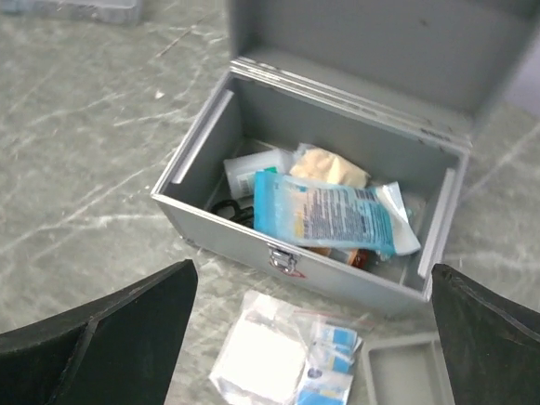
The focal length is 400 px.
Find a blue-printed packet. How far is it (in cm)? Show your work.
Location: (324, 215)
Endpoints: (253, 205), (408, 221)
Span in the image = sqrt((408 - 253)^2 + (221 - 205)^2) = 156 px
Actual span: about 17.4 cm
Depth = focal length * actual span / span in the image = 400 * 17.4 / 156 = 44.6 cm
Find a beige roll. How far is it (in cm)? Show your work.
Location: (326, 167)
Endpoints: (296, 160), (367, 173)
Span in the image = sqrt((367 - 296)^2 + (173 - 160)^2) = 72 px
Actual span: about 8.6 cm
Depth = focal length * actual span / span in the image = 400 * 8.6 / 72 = 47.8 cm
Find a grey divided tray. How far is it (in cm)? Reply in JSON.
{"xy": [399, 381], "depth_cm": 41.3}
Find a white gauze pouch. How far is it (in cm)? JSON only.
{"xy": [264, 358], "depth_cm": 39.9}
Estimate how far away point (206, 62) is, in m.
0.555
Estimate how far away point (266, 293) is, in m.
0.439
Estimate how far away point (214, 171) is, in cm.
44.6
